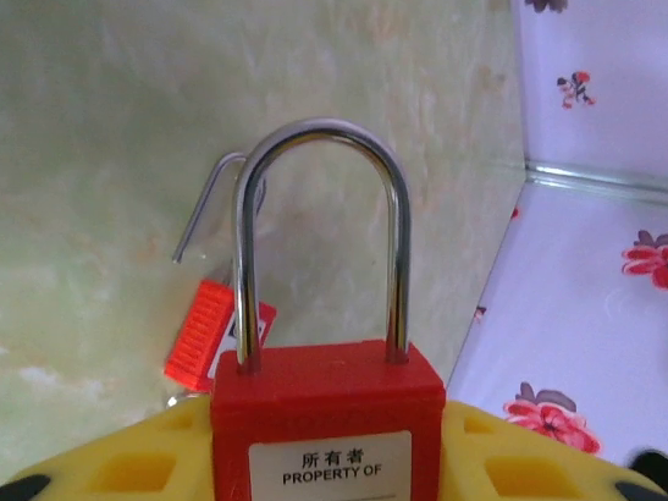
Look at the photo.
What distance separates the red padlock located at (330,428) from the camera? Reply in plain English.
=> Measured from the camera, the red padlock located at (330,428) is 0.08m away.
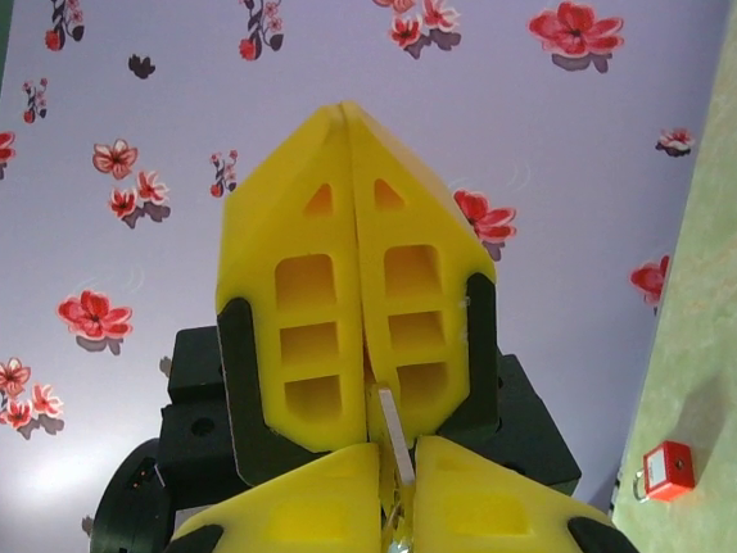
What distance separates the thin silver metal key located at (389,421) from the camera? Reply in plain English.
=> Measured from the camera, the thin silver metal key located at (389,421) is 0.09m away.
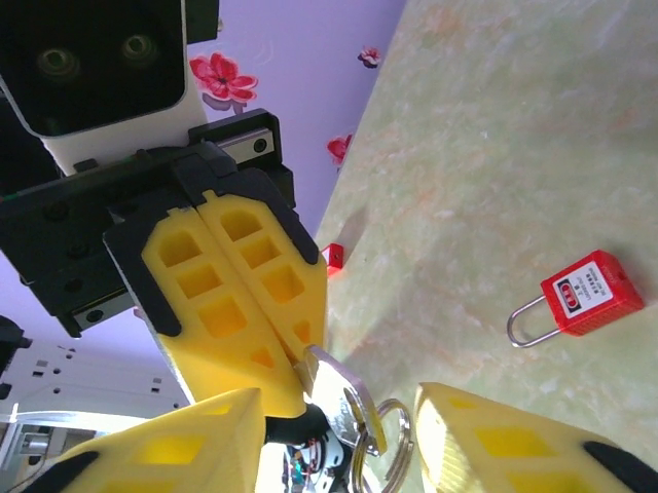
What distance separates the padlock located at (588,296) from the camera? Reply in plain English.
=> Measured from the camera, the padlock located at (588,296) is 0.25m away.
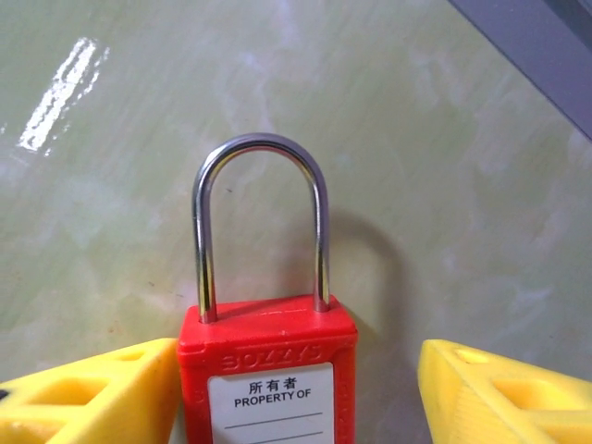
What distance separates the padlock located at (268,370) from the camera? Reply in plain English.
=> Measured from the camera, the padlock located at (268,370) is 0.08m away.
